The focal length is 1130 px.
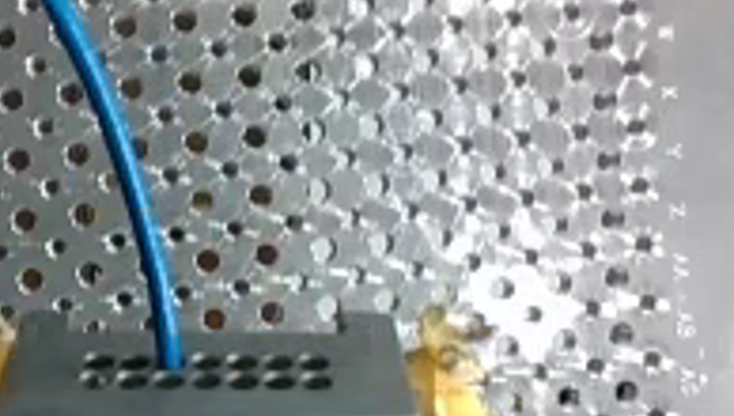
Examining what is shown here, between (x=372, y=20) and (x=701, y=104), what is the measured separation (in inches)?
4.60

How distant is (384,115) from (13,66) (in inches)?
4.91

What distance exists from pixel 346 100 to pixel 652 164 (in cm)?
10.8

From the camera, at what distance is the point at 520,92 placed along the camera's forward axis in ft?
1.315

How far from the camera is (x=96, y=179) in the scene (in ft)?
1.219

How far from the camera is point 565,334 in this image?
405 mm

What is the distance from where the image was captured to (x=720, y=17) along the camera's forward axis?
0.414 metres

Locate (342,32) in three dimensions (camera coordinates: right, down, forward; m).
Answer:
(-0.009, -0.059, 0.388)

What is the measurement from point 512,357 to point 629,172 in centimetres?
7.5

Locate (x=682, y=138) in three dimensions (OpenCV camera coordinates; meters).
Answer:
(0.106, -0.023, 0.412)

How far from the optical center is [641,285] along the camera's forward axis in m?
0.409

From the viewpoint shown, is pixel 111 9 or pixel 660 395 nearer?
pixel 111 9

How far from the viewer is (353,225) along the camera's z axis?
38.9cm

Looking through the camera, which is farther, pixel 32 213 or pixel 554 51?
pixel 554 51

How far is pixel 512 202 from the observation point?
40.0 cm

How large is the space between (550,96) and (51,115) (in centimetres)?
16.9

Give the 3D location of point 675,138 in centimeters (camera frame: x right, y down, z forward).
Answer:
(10.4, -2.3, 41.1)

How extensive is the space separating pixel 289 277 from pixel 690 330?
14.1cm

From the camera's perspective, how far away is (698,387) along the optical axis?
0.412 meters

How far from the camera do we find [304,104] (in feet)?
1.265

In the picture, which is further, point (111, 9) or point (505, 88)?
point (505, 88)
